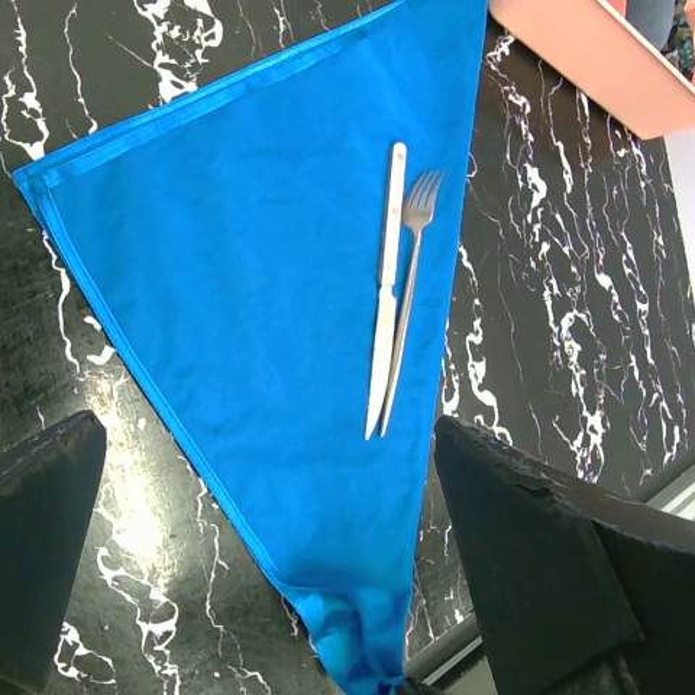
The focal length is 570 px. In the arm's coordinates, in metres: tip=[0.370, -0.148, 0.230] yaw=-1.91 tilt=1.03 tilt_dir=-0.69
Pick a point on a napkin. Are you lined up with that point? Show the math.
Napkin: at (215, 223)
Spot straight below the gripper: (95, 407)
Offset right in the image ≈ 0.073 m
Offset up in the image ≈ 0.121 m
Image right, in the arm's axes = (cos(yaw), sin(yaw)) = (cos(-1.91), sin(-1.91)) = (-0.333, -0.943)
Image up, in the arm's axes = (-sin(yaw), cos(yaw)) = (0.943, -0.333)
Move = offset right * image right + offset up * image up = 0.073 * (-0.333, -0.943) + 0.121 * (0.943, -0.333) = (0.090, -0.109) m
Target = tip + move = (0.370, -0.148) + (0.090, -0.109) = (0.460, -0.257) m
Distance to move = sqrt(0.090^2 + (-0.109)^2) = 0.141 m
Lined up (within 0.02 m)? 0.141 >= 0.02, so no
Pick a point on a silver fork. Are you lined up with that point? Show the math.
Silver fork: at (420, 201)
Spot straight below the gripper: (95, 407)
Offset right in the image ≈ 0.243 m
Offset up in the image ≈ 0.163 m
Image right, in the arm's axes = (cos(yaw), sin(yaw)) = (cos(-1.91), sin(-1.91)) = (-0.333, -0.943)
Image up, in the arm's axes = (-sin(yaw), cos(yaw)) = (0.943, -0.333)
Move = offset right * image right + offset up * image up = 0.243 * (-0.333, -0.943) + 0.163 * (0.943, -0.333) = (0.073, -0.283) m
Target = tip + move = (0.370, -0.148) + (0.073, -0.283) = (0.443, -0.431) m
Distance to move = sqrt(0.073^2 + (-0.283)^2) = 0.292 m
Lined up (within 0.02 m)? 0.292 >= 0.02, so no
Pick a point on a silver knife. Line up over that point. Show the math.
Silver knife: at (385, 322)
Spot straight below the gripper: (95, 407)
Offset right in the image ≈ 0.217 m
Offset up in the image ≈ 0.066 m
Image right, in the arm's axes = (cos(yaw), sin(yaw)) = (cos(-1.91), sin(-1.91)) = (-0.333, -0.943)
Image up, in the arm's axes = (-sin(yaw), cos(yaw)) = (0.943, -0.333)
Move = offset right * image right + offset up * image up = 0.217 * (-0.333, -0.943) + 0.066 * (0.943, -0.333) = (-0.010, -0.227) m
Target = tip + move = (0.370, -0.148) + (-0.010, -0.227) = (0.360, -0.375) m
Distance to move = sqrt((-0.010)^2 + (-0.227)^2) = 0.227 m
Lined up already (within 0.02 m)? 0.227 >= 0.02, so no
